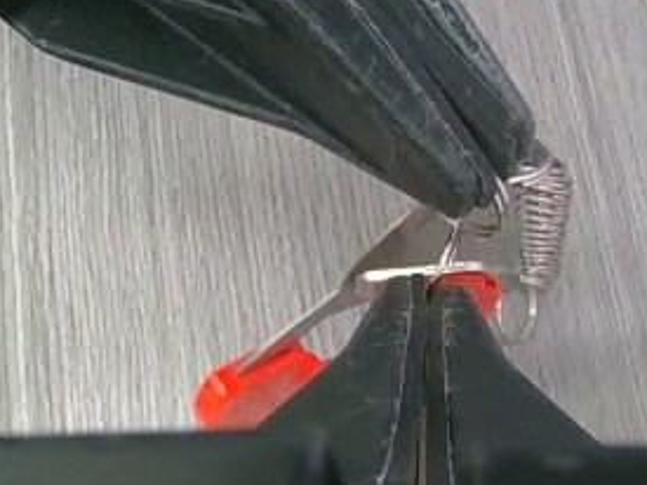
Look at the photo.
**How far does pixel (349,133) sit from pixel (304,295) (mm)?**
179

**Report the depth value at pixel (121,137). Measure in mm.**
323

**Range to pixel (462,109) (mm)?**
124

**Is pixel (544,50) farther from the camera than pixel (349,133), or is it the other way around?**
pixel (544,50)

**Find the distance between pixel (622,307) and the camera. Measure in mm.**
299

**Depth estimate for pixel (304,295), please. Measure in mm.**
307

